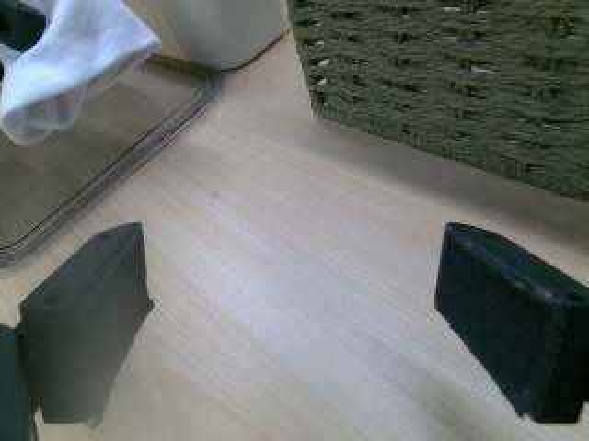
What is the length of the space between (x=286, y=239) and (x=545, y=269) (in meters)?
0.122

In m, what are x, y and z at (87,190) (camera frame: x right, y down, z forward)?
(-0.133, -0.020, 0.245)

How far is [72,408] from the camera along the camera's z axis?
65 millimetres

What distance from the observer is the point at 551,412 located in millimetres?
72

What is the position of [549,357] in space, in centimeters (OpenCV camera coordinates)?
(4.1, 2.2, 6.9)

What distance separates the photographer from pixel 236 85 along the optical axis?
287mm

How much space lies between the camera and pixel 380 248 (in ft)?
0.564

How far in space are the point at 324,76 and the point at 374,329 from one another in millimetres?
134

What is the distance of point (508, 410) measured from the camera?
0.126m

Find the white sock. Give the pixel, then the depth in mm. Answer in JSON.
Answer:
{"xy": [65, 65], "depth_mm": 193}

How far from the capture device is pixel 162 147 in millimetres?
263

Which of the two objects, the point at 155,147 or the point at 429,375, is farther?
the point at 155,147

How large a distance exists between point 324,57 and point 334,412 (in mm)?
162

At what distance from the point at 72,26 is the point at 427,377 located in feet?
0.747

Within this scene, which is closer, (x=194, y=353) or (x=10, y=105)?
(x=194, y=353)

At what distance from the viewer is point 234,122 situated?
0.850 ft

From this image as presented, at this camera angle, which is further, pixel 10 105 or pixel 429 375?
pixel 10 105

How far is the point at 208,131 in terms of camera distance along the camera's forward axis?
10.25 inches
